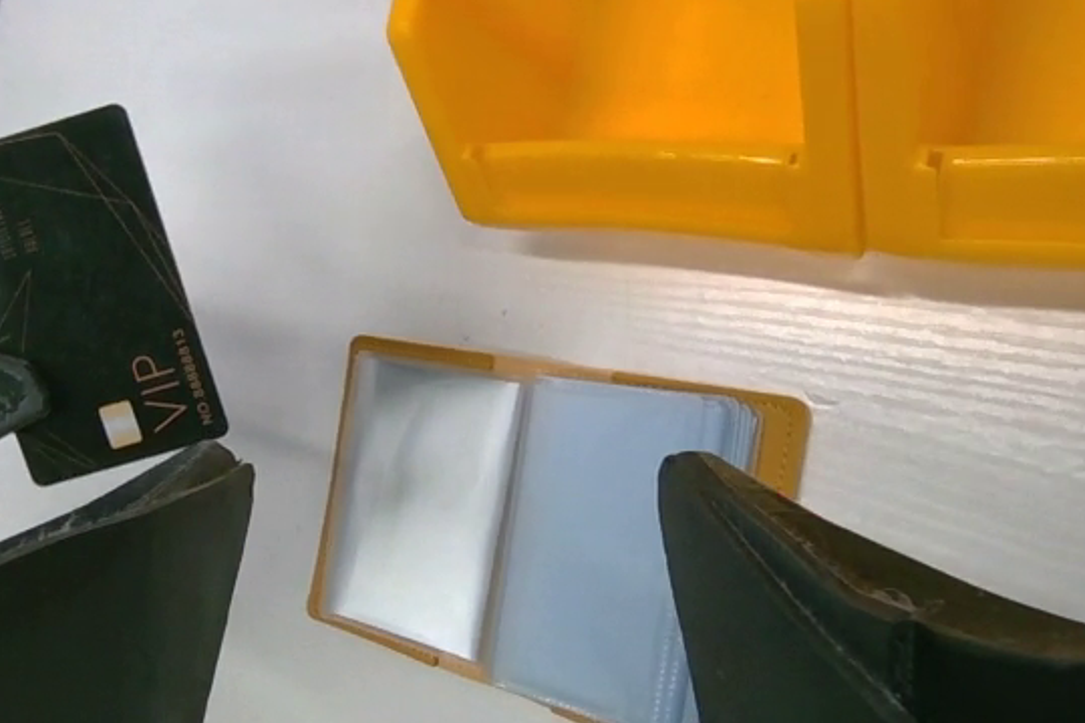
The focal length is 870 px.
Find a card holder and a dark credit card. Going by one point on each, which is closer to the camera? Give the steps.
Card holder: at (492, 558), depth ≈ 27.7 cm
Dark credit card: at (41, 196), depth ≈ 21.0 cm
Depths: 21.0 < 27.7
Closer: dark credit card
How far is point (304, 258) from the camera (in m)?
0.358
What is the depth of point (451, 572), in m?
0.287
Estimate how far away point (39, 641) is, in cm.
7.9
